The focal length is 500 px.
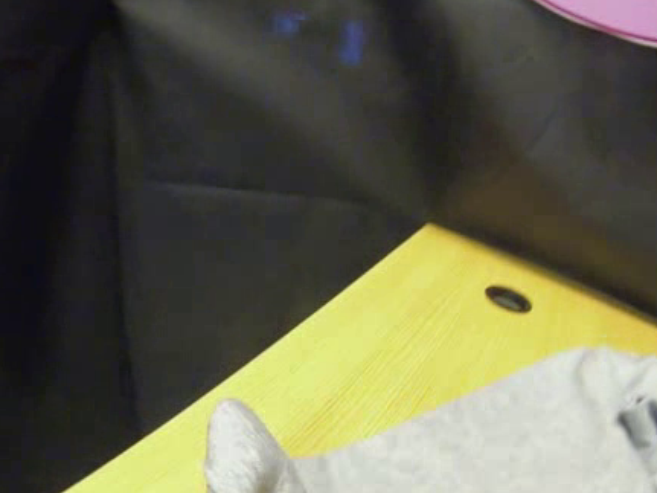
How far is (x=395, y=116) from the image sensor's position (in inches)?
22.78

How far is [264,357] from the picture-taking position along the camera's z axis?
34.2 cm

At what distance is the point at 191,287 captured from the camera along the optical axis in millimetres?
683

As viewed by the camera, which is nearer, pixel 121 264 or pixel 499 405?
pixel 499 405

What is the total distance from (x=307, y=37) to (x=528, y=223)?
372mm

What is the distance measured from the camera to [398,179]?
0.606 m

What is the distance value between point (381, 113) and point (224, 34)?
0.222m

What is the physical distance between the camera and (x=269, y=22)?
0.543 metres

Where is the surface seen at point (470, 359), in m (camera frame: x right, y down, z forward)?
(0.120, 0.101, 0.384)

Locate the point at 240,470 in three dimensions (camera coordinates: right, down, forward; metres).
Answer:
(-0.026, 0.081, 0.139)

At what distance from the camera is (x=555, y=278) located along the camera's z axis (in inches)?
22.80

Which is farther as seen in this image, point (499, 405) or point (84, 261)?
point (84, 261)

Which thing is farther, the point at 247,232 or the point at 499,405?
the point at 247,232

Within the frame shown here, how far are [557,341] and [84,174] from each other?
585 millimetres

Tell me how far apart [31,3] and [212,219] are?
15.38 inches

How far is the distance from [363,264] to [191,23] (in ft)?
1.378

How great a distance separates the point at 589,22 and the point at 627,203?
238 millimetres

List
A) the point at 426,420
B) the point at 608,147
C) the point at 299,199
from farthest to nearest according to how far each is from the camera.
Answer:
the point at 299,199 → the point at 608,147 → the point at 426,420

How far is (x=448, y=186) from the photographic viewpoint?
621mm

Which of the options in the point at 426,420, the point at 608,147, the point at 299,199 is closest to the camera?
the point at 426,420

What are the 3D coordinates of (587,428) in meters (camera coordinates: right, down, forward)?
(0.192, 0.135, 0.292)

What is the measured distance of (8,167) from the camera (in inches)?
17.34

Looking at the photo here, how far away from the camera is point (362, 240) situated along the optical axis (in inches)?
24.97
